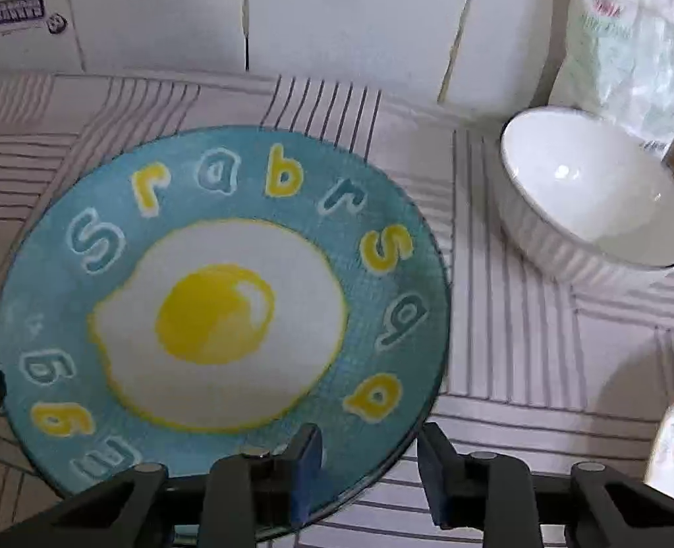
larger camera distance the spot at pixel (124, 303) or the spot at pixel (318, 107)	the spot at pixel (318, 107)
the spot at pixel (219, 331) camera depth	21.4 centimetres
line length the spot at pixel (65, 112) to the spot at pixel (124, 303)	20.3 centimetres
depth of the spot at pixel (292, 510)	8.8 centimetres
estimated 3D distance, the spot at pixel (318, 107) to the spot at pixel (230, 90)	6.7 centimetres
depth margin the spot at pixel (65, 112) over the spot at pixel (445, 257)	5.9 centimetres
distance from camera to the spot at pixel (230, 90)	33.7 centimetres
